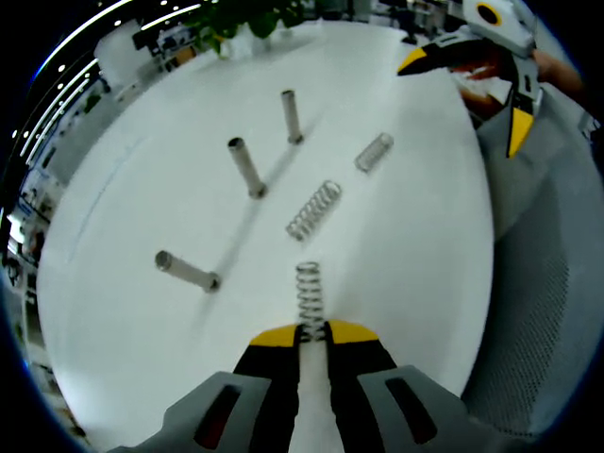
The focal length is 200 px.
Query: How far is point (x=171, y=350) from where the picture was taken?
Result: 11.5 centimetres
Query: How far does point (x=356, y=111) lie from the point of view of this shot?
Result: 21.3 centimetres
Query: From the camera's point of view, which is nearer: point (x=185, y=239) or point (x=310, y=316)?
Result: point (x=310, y=316)
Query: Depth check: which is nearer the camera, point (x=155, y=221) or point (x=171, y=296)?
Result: point (x=171, y=296)
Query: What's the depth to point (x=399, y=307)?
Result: 12.0 centimetres
